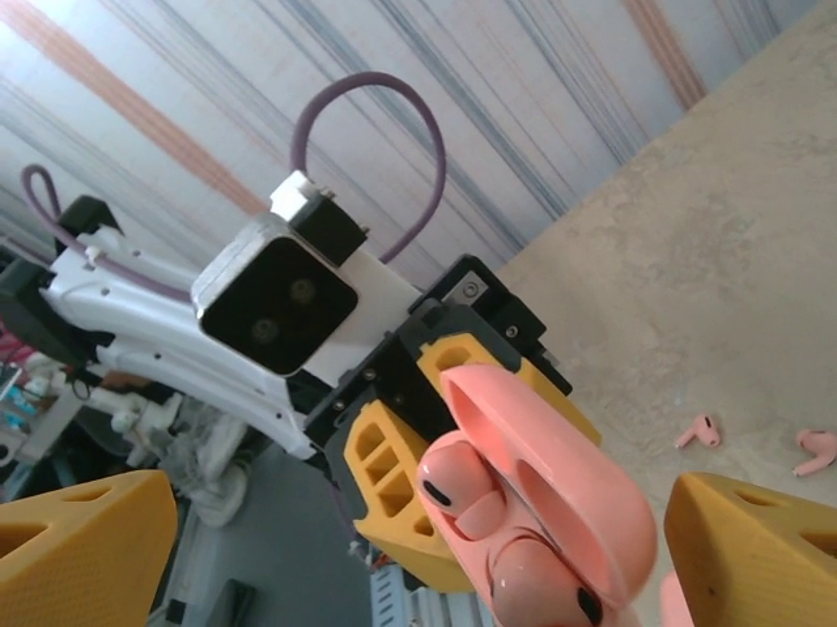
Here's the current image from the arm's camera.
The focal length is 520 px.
How far do I need to slide sideways to line up with the pink rounded charging case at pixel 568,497? Answer: right: 2.4 cm
Along the gripper's forward direction, how far do the fingertips have left to the earbud at pixel 820,443? Answer: 17.6 cm
To get my fingers lined up with the earbud at pixel 820,443, which way and how far do I move sideways? Answer: right: 24.4 cm
